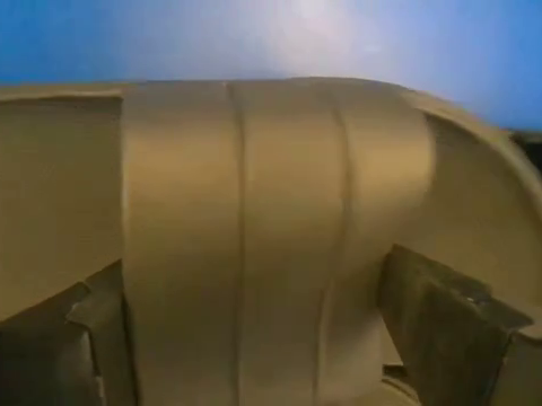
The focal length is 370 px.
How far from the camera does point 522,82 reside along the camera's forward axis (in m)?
0.17

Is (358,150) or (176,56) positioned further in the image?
(176,56)

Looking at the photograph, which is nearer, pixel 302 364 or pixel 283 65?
pixel 302 364

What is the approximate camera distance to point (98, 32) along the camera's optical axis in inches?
6.25

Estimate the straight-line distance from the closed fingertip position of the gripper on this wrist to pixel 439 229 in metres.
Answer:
0.06

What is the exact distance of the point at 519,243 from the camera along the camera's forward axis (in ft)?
0.43

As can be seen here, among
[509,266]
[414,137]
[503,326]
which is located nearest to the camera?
[503,326]

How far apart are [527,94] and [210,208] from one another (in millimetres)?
167

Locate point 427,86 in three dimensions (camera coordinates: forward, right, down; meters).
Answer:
(0.168, 0.069, -0.052)

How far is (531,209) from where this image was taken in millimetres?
127

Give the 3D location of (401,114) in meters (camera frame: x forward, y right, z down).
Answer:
(0.094, 0.032, -0.022)

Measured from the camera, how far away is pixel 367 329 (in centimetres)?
10.2

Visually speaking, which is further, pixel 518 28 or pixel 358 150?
pixel 518 28

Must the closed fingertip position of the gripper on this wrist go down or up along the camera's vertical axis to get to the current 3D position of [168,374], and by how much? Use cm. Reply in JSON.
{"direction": "down", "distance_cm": 2.4}

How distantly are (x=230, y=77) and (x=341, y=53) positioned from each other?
0.05 m

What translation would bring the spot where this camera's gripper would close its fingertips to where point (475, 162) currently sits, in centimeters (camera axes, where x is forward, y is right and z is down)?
(1.5, 6.6, -3.1)

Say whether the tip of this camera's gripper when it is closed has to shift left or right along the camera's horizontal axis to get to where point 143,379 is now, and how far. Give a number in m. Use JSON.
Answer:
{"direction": "left", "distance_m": 0.030}

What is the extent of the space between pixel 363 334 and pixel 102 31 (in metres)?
0.16

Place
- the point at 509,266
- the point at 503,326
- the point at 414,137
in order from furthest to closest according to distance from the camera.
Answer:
the point at 509,266
the point at 414,137
the point at 503,326

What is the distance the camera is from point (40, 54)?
161 millimetres

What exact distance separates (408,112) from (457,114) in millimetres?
34

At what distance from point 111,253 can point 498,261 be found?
0.13 metres

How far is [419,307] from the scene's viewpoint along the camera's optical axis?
8.7 cm

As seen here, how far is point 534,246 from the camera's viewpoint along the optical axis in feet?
0.43

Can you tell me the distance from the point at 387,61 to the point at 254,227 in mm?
121

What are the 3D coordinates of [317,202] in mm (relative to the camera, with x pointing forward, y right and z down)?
(83, 10, 0)

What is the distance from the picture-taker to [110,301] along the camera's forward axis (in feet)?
0.23
